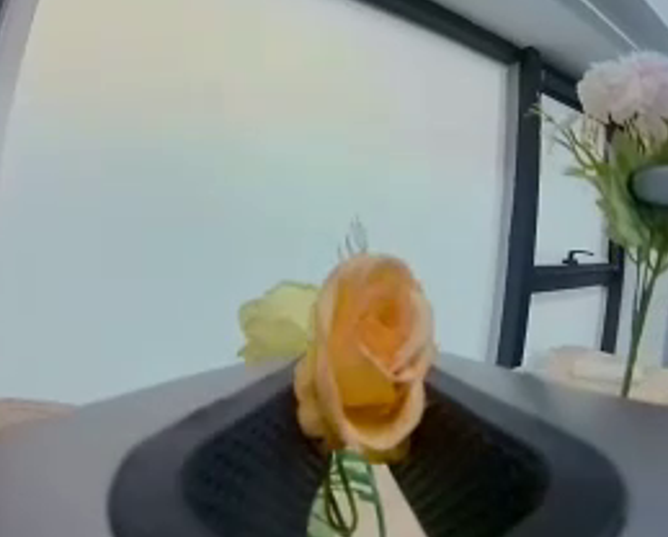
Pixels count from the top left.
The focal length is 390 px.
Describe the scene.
An orange rose is held up close between the dark, ridged fingers of a gripper, with a pale yellow-green flower just behind it. To the right, a pale pink flower with green leaves stands on a long stem. Behind them are a large pale window or panel and a dark-framed window with a handle.
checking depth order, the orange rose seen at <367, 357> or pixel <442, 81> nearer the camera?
the orange rose seen at <367, 357>
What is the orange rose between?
The dark gripper fingers
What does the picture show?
A close-up of an orange rose at a dark gripper, with other flowers and dark-framed windows around it.
